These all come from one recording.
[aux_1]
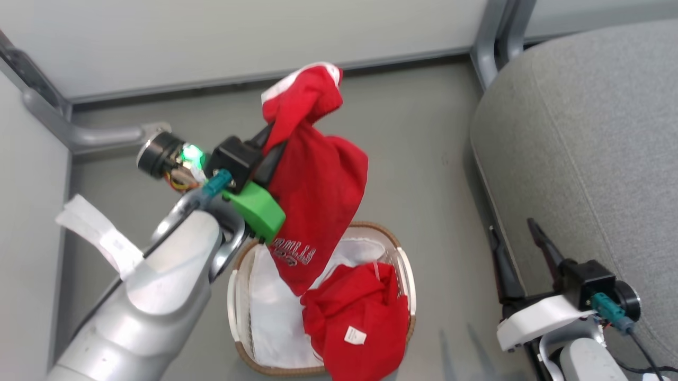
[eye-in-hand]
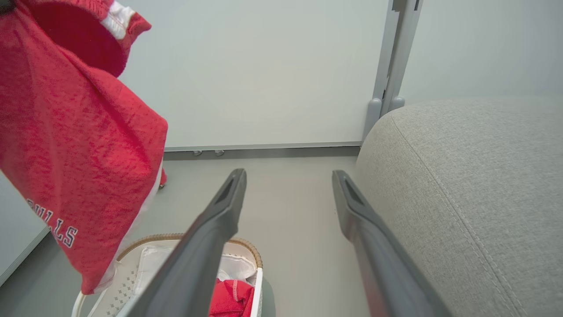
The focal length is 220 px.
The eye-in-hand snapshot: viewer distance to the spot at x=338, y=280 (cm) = 48.8
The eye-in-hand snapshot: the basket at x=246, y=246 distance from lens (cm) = 41.2
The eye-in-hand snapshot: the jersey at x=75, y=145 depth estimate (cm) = 18.6
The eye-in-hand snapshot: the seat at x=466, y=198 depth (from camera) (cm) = 23.4
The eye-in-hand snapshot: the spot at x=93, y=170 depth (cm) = 19.8
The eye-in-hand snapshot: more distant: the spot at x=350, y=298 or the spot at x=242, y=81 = spot at x=242, y=81
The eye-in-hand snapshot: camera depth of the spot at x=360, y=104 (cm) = 67.8
